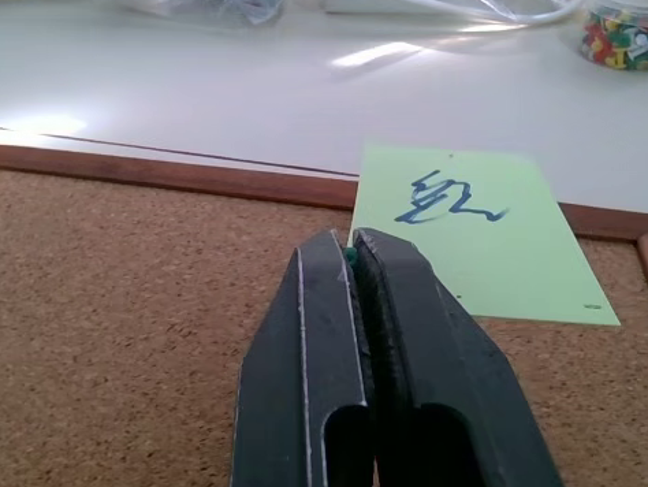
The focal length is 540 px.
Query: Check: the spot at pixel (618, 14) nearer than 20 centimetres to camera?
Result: No
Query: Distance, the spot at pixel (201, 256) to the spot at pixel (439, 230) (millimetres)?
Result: Roughly 89 millimetres
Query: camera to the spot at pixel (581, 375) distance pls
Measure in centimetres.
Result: Roughly 15.8 centimetres
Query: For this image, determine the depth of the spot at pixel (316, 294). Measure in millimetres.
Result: Roughly 74 millimetres
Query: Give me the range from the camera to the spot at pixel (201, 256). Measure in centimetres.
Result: Roughly 19.4 centimetres
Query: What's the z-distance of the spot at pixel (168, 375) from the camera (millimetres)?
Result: Roughly 154 millimetres
